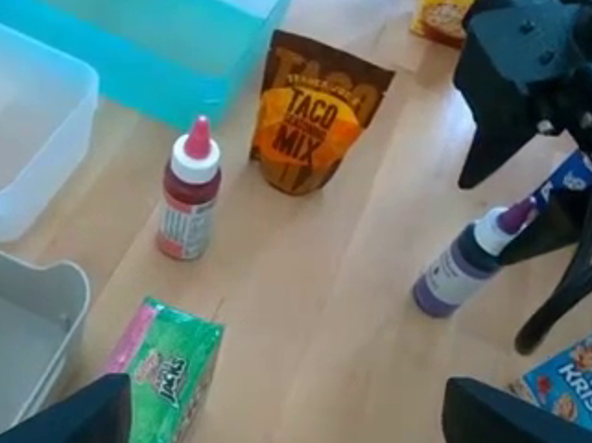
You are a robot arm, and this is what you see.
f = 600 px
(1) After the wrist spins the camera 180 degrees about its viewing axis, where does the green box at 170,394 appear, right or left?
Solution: right
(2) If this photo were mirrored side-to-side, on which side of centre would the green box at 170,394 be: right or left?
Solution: right
